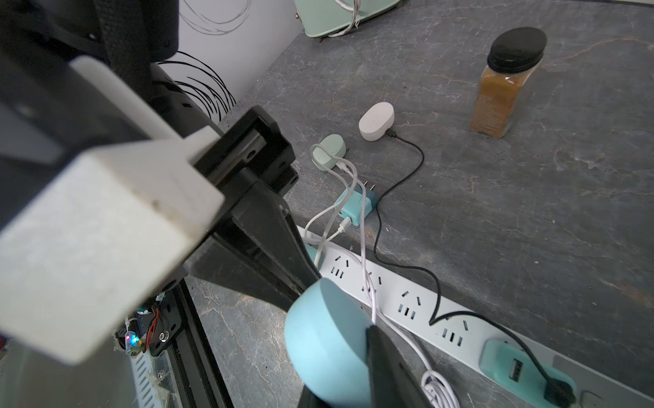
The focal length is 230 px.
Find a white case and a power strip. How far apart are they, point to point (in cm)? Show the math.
White case: pixel (377, 121), depth ≈ 38.8 cm
Power strip: pixel (407, 300), depth ≈ 26.6 cm
Gap across the image ≈ 23.4 cm
Depth gap = 38.8 - 26.6 = 12.2 cm
Total distance = sqrt(gap across the image^2 + depth gap^2) = sqrt(23.4^2 + 12.2^2) = 26.4 cm
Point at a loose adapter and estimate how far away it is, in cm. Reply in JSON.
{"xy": [354, 208], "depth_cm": 32.2}
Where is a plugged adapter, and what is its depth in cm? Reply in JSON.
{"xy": [512, 367], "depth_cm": 19.8}
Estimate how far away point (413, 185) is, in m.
0.347
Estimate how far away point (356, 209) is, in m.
0.322
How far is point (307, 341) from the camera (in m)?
0.073
